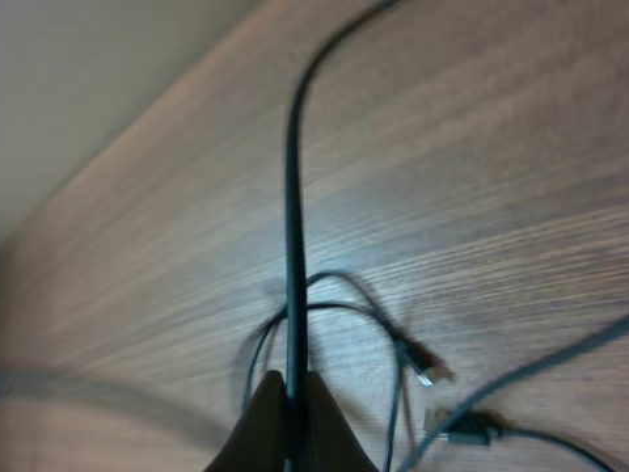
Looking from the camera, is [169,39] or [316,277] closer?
[316,277]

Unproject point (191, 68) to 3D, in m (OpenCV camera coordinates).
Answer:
(-0.116, -0.157, 0.394)

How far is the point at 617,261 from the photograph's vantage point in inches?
6.80

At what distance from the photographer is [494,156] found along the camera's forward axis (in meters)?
0.208

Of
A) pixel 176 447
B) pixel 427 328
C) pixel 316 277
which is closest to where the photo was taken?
pixel 427 328

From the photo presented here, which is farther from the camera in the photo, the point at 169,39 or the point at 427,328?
the point at 169,39

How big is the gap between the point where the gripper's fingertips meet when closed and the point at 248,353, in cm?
21.6

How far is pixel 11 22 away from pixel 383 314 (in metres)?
0.364

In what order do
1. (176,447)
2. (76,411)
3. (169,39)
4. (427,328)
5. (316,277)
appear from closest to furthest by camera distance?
(427,328), (316,277), (176,447), (169,39), (76,411)

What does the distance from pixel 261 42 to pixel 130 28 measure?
4.69 inches

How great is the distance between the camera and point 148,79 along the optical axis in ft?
1.371

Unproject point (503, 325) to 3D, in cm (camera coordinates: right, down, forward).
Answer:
(8.6, 4.1, 19.6)

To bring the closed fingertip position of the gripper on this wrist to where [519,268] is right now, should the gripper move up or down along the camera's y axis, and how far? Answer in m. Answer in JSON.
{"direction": "up", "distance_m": 0.020}

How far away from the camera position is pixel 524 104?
20.2 cm

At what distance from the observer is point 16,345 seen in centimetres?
63.7

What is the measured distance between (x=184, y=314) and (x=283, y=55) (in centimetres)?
22.3

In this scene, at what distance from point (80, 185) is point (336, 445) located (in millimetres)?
578

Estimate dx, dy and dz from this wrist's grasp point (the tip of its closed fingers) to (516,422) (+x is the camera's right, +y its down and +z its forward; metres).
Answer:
(0.093, 0.047, 0.094)

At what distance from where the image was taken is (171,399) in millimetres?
355

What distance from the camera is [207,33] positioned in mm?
372

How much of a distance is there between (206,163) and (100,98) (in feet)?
0.558

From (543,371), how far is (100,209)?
0.477 meters

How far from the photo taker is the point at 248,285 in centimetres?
30.9

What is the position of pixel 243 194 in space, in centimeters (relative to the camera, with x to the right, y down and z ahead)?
(-5.5, -3.2, 32.5)

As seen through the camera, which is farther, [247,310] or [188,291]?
[188,291]

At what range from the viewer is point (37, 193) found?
0.604m

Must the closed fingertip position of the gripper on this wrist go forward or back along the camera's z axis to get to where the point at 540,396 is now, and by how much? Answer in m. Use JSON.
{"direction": "forward", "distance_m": 0.089}
